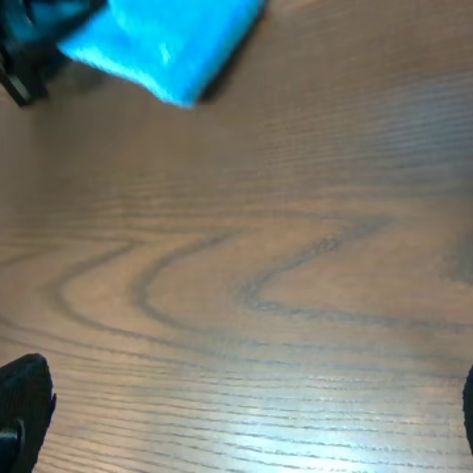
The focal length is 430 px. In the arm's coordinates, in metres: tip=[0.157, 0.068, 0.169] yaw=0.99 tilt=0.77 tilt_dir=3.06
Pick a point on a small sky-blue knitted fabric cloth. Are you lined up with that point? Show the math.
Small sky-blue knitted fabric cloth: at (159, 41)
Where the gripper would land, going straight down: (383, 357)
Error right in the image ≈ -0.143 m
Error up in the image ≈ 0.231 m
Image right, in the arm's axes = (cos(yaw), sin(yaw)) = (cos(0.99), sin(0.99)) = (0.549, 0.836)
Image up, in the arm's axes = (-sin(yaw), cos(yaw)) = (-0.836, 0.549)
Move = error right × image right + error up × image up = -0.143 × (0.549, 0.836) + 0.231 × (-0.836, 0.549) = (-0.272, 0.007) m
Target = tip + move = (0.157, 0.068) + (-0.272, 0.007) = (-0.115, 0.075) m
Distance to move = √((-0.272)² + 0.007²) = 0.272 m
Lined up (within 0.02 m)? 0.272 ≥ 0.02, so no
